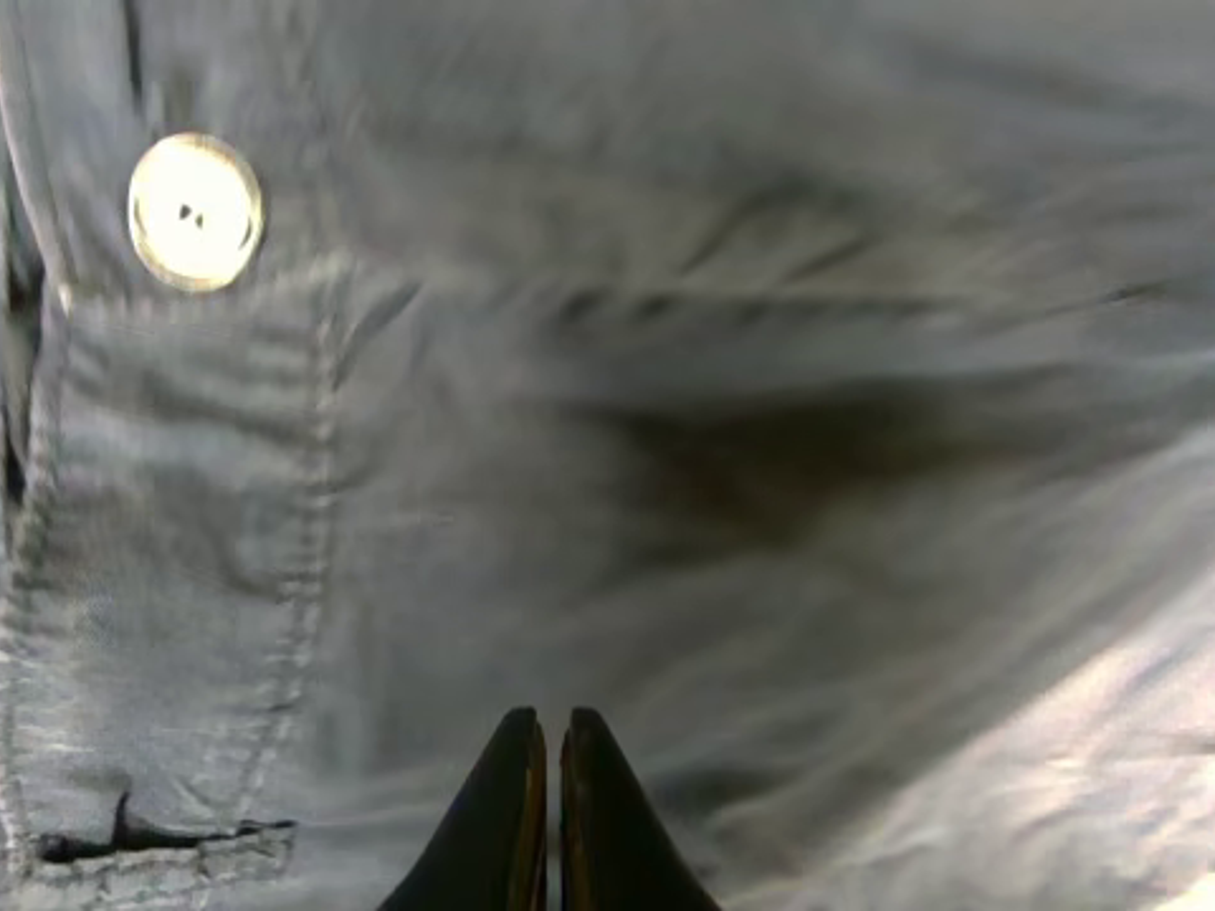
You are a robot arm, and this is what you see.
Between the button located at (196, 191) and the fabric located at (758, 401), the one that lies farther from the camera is the fabric.
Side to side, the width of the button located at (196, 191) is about 0.7 inches.
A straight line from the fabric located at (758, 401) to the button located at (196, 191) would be 4.6 inches long.
